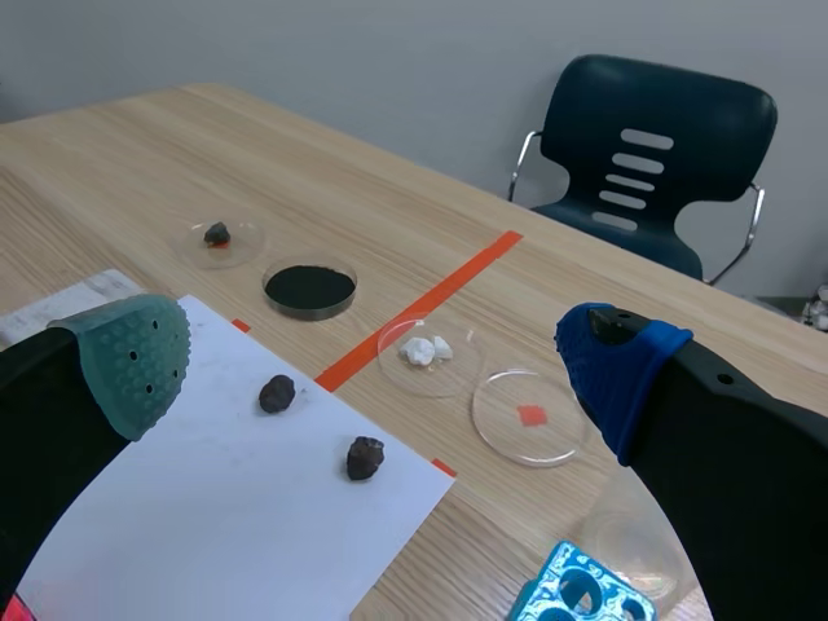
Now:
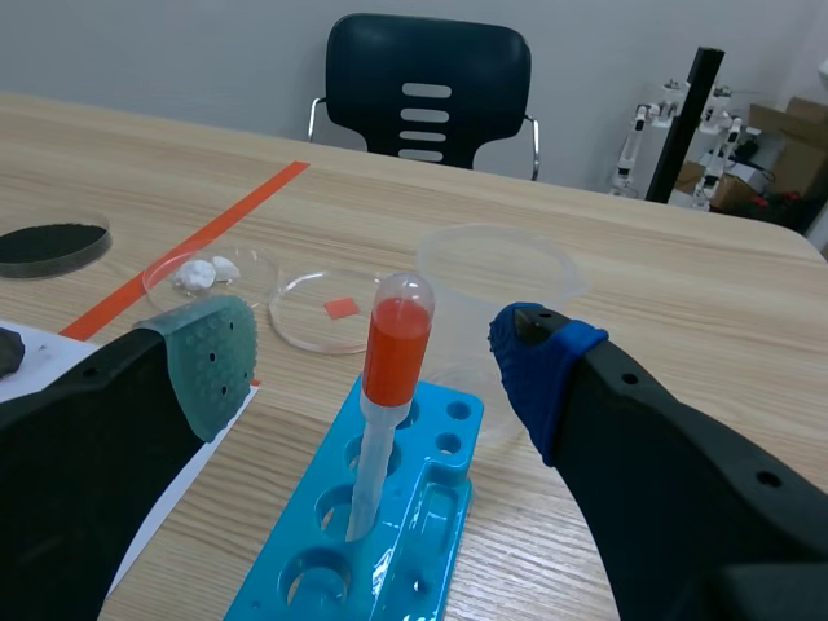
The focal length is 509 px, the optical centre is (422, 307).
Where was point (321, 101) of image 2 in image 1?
[537, 134]
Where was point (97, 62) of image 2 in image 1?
[352, 74]
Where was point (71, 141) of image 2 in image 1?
[331, 175]
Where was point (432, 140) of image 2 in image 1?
[639, 188]
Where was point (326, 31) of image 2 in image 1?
[559, 68]
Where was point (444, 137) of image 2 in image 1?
[652, 188]
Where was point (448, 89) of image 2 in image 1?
[670, 141]
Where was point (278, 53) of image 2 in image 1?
[507, 81]
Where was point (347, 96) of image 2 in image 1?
[563, 132]
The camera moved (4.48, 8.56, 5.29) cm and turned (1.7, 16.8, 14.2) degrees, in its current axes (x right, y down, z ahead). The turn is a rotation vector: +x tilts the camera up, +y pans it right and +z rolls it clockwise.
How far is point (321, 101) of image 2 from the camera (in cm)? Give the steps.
Match in image 1: (537, 134)
Lens distortion: small
With the camera's turn undone = (537, 134) rotated by (-1.7, -16.8, -14.2) degrees = (344, 148)
Disparity in y = 148 − 101 = 47 px
Pixels from centre = 148 − 307 = -159 px
Depth = (focal length × move down − pixels from centre × move ahead) / disparity = (509 × 8.56 − (-159) × 5.29) / 47 = (4357.04 − (-841.11)) / 47 = 5198.15 / 47 = 110.6 cm
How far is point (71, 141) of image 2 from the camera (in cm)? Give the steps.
Match in image 1: (331, 175)
Lens distortion: small
With the camera's turn undone = (331, 175) rotated by (-1.7, -16.8, -14.2) degrees = (134, 226)
Disparity in y = 226 − 141 = 85 px
Pixels from centre = 226 − 307 = -81 px
Depth = (focal length × move down − pixels from centre × move ahead) / disparity = (509 × 8.56 − (-81) × 5.29) / 85 = (4357.04 − (-428.49)) / 85 = 4785.53 / 85 = 56.3 cm
